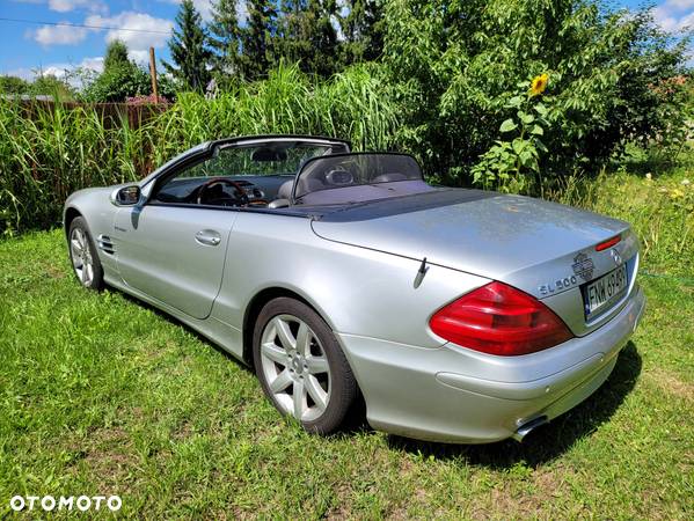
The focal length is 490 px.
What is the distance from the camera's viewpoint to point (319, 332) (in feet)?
6.65

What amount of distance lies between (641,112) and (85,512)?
9054mm

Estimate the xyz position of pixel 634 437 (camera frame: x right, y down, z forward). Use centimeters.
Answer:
(128, 79, 217)

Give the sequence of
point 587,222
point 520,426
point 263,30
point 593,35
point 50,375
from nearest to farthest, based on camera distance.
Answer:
point 520,426 < point 587,222 < point 50,375 < point 593,35 < point 263,30

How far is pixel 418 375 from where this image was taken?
176 cm

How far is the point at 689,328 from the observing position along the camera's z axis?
323 centimetres

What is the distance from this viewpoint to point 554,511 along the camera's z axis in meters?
1.81

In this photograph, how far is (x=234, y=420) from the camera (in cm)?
238

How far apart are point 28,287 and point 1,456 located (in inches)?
99.8

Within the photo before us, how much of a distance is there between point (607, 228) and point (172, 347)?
2574 millimetres

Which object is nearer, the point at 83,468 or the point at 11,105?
the point at 83,468

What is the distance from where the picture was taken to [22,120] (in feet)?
20.4

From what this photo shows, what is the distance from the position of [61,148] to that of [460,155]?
518 cm

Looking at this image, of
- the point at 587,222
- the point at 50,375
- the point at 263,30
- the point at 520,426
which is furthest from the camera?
the point at 263,30

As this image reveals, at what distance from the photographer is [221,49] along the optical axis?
36.2 m

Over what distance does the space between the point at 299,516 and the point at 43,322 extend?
97.3 inches

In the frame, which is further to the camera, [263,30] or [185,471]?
[263,30]

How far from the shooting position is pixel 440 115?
5333mm

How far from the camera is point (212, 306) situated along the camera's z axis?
2634 mm

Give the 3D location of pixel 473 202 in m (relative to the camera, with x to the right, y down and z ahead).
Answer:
(0.66, -0.31, 2.55)

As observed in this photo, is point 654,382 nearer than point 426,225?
No

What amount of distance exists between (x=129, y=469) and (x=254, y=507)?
60 centimetres

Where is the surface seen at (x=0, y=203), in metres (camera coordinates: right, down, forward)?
(-4.28, -0.71, 5.99)
